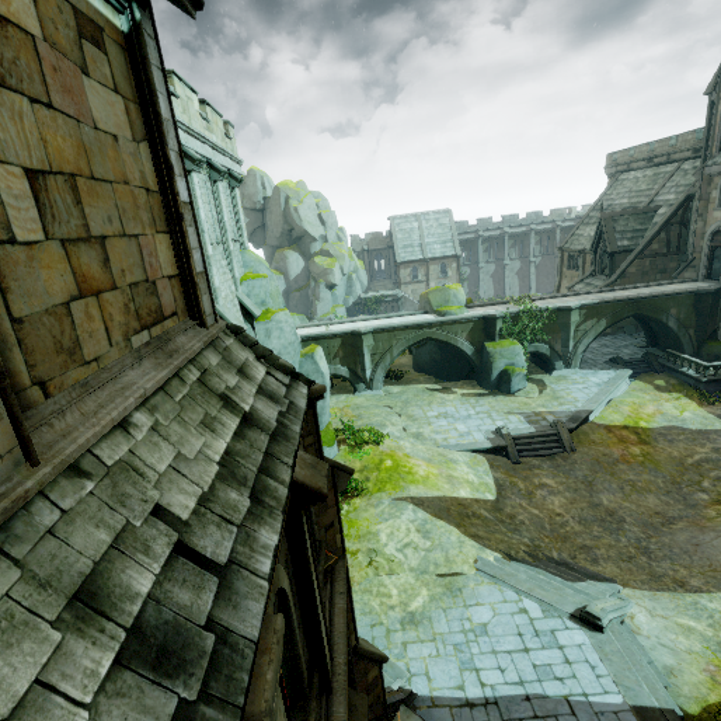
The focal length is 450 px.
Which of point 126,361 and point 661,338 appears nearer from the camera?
point 126,361

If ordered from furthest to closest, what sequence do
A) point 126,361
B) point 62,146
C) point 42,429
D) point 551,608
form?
point 551,608
point 126,361
point 62,146
point 42,429

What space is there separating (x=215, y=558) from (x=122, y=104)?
189 inches

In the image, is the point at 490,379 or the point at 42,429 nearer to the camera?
the point at 42,429

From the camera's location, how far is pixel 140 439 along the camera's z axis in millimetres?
3530

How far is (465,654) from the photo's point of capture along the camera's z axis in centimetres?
1266

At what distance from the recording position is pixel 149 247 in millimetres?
5069

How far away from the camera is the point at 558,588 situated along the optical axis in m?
14.8

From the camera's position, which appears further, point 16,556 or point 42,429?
point 42,429

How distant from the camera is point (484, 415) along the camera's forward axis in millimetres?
27847

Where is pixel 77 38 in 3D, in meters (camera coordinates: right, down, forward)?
(-2.61, -2.95, 4.13)

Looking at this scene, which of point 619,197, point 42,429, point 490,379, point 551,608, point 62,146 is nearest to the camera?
point 42,429

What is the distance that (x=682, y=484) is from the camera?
2195 cm

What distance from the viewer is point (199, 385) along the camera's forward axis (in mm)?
4937

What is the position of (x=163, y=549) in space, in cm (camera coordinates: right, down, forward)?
(-134, 128, 292)

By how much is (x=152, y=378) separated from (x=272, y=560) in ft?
6.85

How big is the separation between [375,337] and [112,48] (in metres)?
27.8

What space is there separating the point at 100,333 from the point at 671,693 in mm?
15644

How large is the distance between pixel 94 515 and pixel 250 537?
1.29 m

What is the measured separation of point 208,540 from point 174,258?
12.8 feet

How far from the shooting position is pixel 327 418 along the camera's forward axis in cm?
2324

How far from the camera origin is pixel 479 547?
16.8 m

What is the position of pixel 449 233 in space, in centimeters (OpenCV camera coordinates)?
(1207, -1739, 6373)
